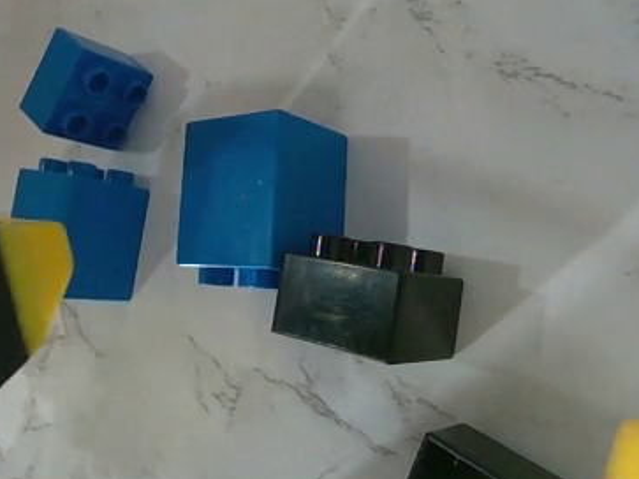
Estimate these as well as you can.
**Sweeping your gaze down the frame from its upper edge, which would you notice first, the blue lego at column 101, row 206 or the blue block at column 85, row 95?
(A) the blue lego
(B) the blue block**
B

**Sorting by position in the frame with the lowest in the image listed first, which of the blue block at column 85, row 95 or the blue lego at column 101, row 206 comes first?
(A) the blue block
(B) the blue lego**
B

